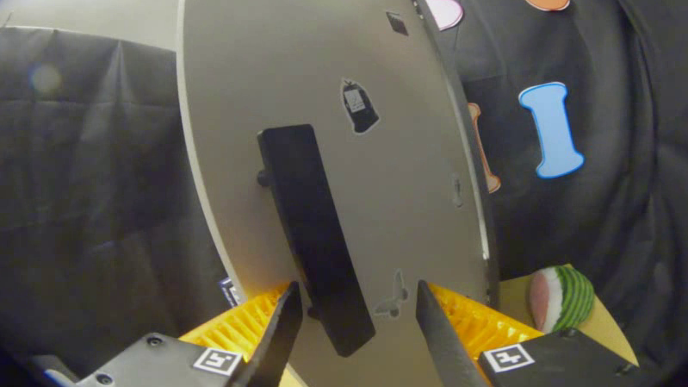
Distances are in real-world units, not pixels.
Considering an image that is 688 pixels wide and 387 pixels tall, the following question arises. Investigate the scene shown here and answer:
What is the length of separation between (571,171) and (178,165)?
1377 mm

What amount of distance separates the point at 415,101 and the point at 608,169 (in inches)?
30.05

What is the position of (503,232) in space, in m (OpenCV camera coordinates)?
(0.525, 0.157, 0.826)

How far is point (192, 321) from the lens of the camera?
0.851 meters

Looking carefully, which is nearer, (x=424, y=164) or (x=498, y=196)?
(x=424, y=164)

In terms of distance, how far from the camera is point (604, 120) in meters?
0.532

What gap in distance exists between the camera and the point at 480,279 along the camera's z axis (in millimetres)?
388

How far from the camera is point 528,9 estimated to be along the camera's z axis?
54.4 centimetres

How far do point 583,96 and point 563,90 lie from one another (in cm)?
7.0

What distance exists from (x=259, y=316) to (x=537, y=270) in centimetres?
101.4

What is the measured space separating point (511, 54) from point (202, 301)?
143.9 centimetres

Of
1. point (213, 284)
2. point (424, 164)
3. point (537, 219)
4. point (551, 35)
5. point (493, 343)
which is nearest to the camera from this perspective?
point (493, 343)

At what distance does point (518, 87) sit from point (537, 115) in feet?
0.373

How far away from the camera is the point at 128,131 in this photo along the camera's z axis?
801mm

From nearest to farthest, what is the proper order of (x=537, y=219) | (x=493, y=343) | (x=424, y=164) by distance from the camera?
1. (x=493, y=343)
2. (x=424, y=164)
3. (x=537, y=219)

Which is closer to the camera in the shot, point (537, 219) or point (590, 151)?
point (590, 151)

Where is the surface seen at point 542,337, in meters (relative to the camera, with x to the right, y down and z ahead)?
(0.068, 0.061, 0.068)

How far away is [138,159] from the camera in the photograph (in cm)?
82.8

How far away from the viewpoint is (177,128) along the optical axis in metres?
0.992

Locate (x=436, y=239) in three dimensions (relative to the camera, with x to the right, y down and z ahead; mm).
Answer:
(99, 58, 291)

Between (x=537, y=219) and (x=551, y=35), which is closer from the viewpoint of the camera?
(x=551, y=35)

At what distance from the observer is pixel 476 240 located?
1.251 ft

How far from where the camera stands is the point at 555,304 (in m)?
0.473
